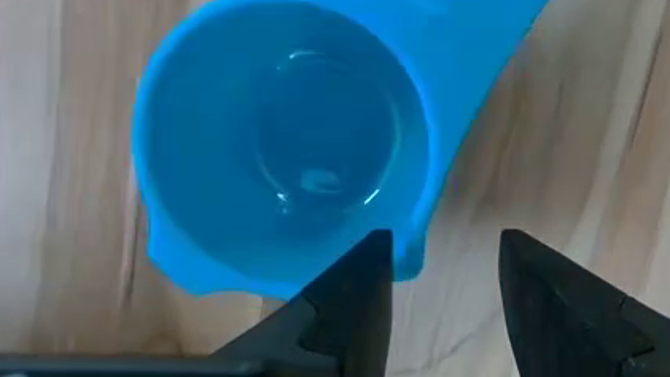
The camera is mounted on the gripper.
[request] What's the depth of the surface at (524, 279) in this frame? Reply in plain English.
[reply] From where the picture was taken, the surface at (524, 279) is about 3.4 in away.
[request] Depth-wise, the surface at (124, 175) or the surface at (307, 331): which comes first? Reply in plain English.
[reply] Of the surface at (124, 175) and the surface at (307, 331), the lower depth value goes to the surface at (307, 331).
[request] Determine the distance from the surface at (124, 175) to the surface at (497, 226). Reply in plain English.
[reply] A straight line from the surface at (124, 175) to the surface at (497, 226) would be 4.3 in long.
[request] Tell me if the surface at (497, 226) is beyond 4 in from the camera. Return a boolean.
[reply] true
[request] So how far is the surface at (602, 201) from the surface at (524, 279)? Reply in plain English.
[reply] The estimated distance from the surface at (524, 279) to the surface at (602, 201) is 2.5 in.
